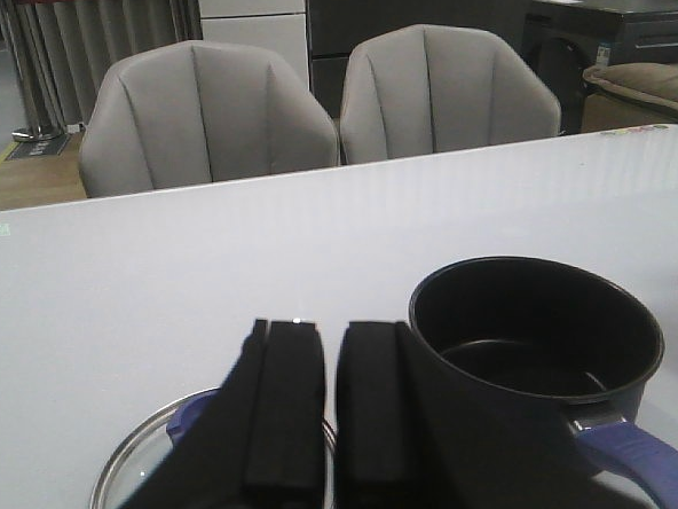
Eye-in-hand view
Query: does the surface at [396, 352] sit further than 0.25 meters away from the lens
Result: nope
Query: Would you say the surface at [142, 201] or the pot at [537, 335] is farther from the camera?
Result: surface at [142, 201]
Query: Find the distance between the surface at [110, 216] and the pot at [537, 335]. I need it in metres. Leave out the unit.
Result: 0.601
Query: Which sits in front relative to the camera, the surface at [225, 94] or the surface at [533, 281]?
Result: surface at [533, 281]
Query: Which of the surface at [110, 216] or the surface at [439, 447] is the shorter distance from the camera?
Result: surface at [439, 447]
